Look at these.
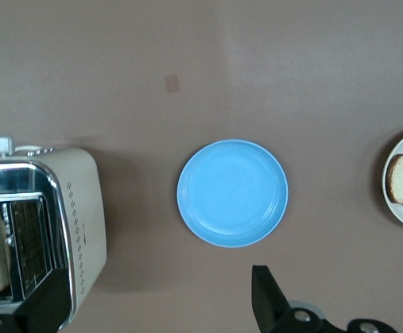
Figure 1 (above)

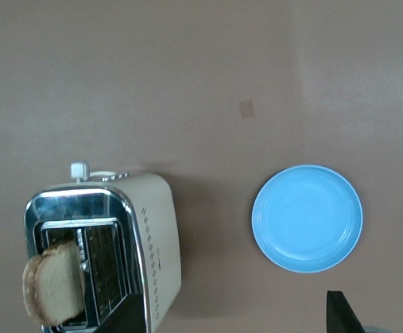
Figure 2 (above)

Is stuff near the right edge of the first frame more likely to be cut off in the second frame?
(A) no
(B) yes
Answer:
(B)
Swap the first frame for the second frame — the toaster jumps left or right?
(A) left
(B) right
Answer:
(B)
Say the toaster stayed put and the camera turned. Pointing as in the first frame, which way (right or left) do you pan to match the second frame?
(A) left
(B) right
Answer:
(A)
